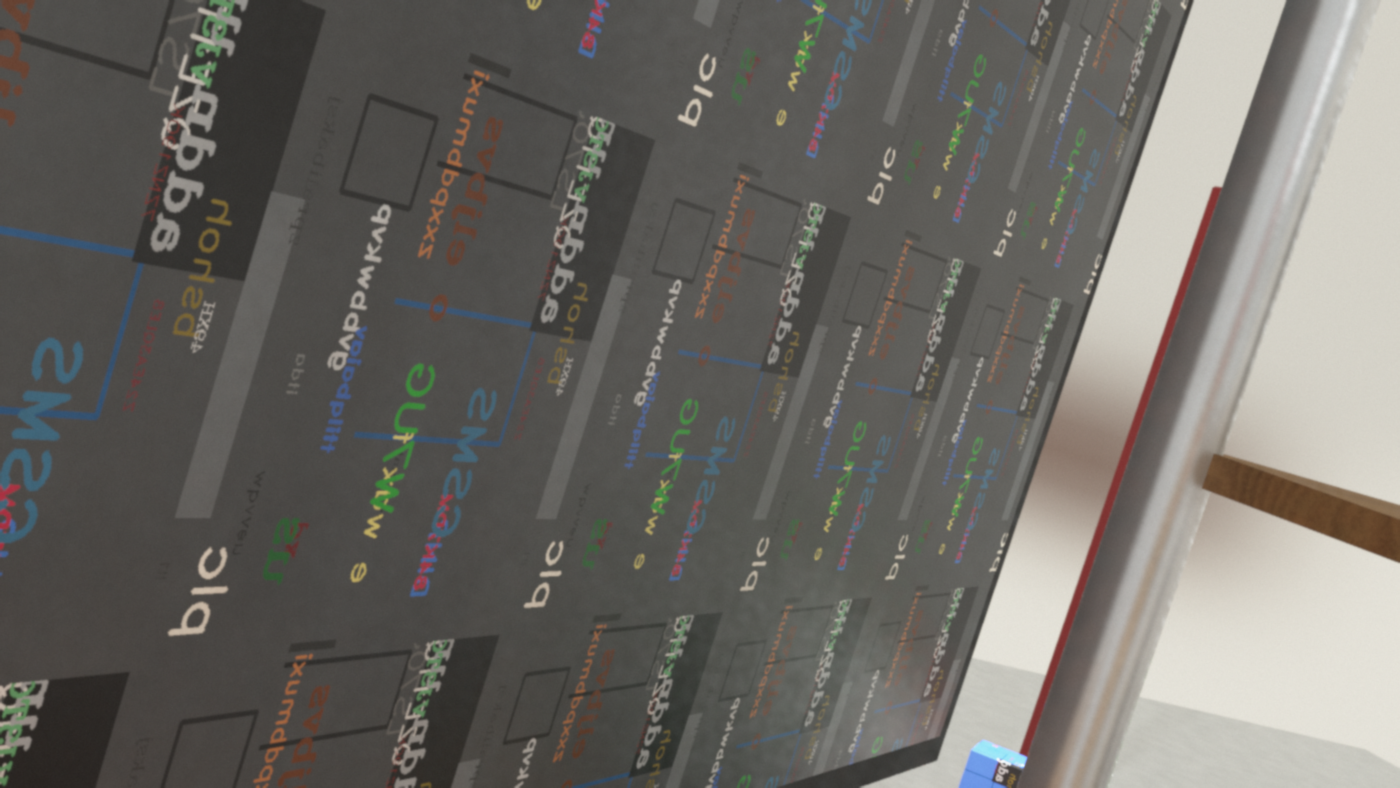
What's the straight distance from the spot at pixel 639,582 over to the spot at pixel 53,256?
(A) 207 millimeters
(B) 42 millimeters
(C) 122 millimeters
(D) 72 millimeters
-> A
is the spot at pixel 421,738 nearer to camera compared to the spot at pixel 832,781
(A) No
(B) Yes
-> B
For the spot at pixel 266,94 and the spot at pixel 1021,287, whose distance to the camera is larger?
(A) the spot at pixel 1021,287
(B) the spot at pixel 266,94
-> A
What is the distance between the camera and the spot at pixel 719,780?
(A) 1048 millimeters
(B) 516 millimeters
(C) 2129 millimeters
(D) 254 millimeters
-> B
